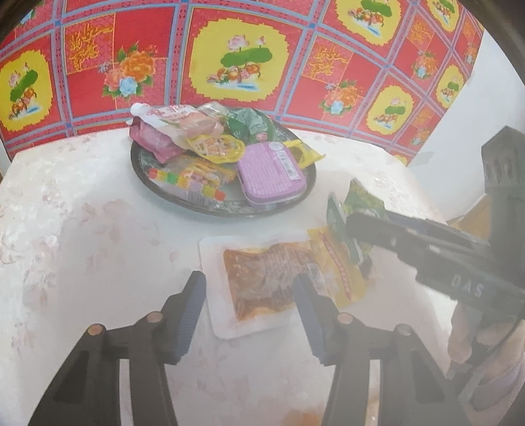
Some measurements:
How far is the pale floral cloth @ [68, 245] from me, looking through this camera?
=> 0.102 metres
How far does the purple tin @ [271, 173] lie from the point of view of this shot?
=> 0.156 metres
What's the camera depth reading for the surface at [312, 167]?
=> 0.201 metres
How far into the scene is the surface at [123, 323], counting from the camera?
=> 0.091 metres
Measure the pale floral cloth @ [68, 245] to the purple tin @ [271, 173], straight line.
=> 0.164 metres
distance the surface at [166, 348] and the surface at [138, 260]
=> 0.076 metres
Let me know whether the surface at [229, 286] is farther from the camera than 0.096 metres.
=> Yes
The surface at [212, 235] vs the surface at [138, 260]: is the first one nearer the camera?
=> No
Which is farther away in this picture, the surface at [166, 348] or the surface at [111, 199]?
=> The surface at [111, 199]
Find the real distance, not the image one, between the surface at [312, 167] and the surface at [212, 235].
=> 0.118 metres
